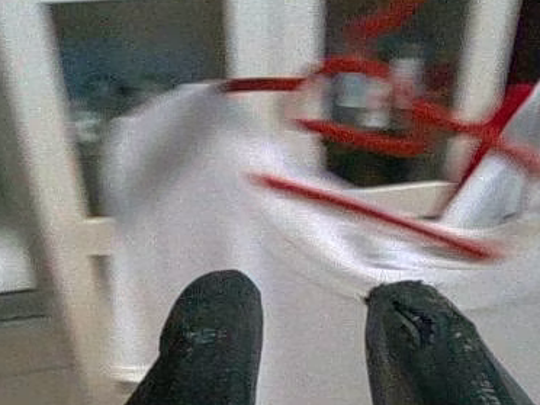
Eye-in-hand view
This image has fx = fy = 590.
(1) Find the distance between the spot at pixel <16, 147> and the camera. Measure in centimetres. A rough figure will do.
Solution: 80 centimetres.
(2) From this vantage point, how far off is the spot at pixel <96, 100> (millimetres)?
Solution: 828 millimetres.
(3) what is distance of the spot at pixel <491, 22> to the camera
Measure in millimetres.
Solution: 866 millimetres.
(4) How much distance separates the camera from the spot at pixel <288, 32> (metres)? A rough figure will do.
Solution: 0.81 metres.
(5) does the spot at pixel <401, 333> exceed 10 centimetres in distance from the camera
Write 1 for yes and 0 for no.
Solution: 0
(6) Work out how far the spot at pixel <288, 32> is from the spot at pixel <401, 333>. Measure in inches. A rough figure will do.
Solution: 30 inches.
